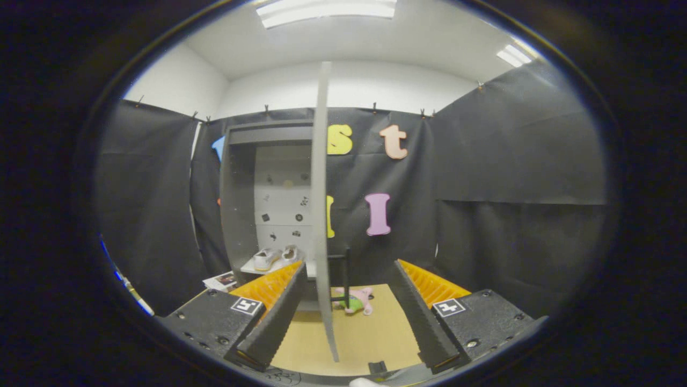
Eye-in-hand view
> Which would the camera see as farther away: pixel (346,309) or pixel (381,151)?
pixel (381,151)
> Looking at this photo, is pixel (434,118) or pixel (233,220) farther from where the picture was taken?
pixel (434,118)
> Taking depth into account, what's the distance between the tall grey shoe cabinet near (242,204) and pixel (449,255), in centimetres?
120.6 cm
